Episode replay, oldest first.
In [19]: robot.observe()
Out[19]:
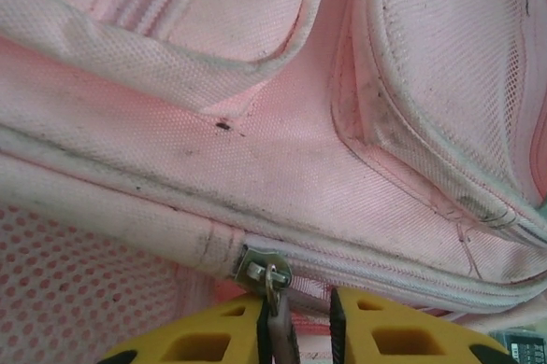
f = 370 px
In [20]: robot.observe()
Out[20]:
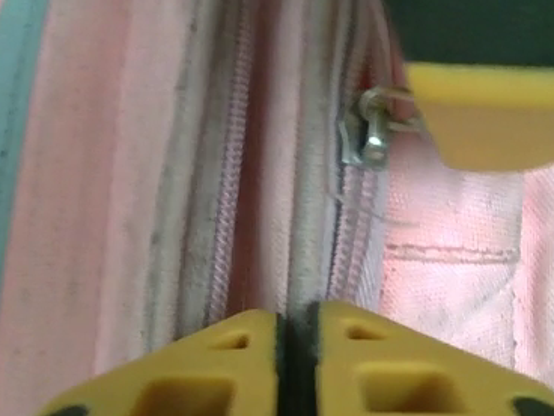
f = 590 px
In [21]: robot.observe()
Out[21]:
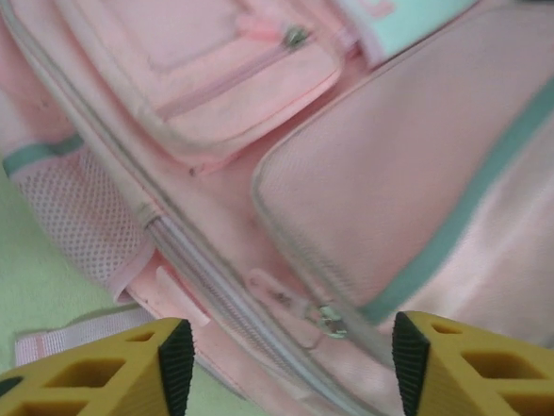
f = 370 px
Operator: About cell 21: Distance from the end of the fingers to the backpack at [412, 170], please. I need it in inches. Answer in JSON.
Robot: {"estimate_in": 4.5}
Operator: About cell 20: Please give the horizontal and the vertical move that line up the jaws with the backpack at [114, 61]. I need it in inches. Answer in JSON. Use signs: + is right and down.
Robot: {"right_in": -1.5, "down_in": -1.2}
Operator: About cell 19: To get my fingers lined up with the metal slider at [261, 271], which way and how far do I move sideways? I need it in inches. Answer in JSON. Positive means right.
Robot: {"right_in": -0.4}
